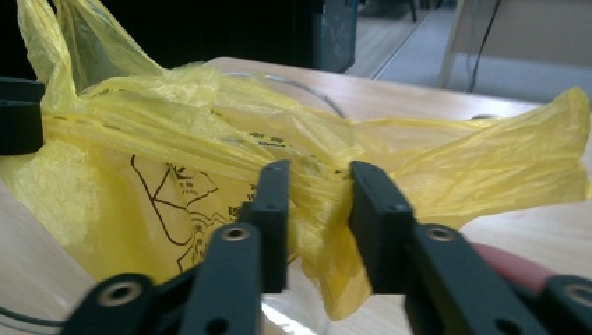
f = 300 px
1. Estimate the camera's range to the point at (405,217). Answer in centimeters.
7
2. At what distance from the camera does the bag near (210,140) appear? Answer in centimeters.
15
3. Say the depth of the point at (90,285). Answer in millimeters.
264
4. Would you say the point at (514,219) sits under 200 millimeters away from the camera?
no
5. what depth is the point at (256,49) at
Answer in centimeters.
149
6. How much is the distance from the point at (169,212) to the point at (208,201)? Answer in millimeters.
25
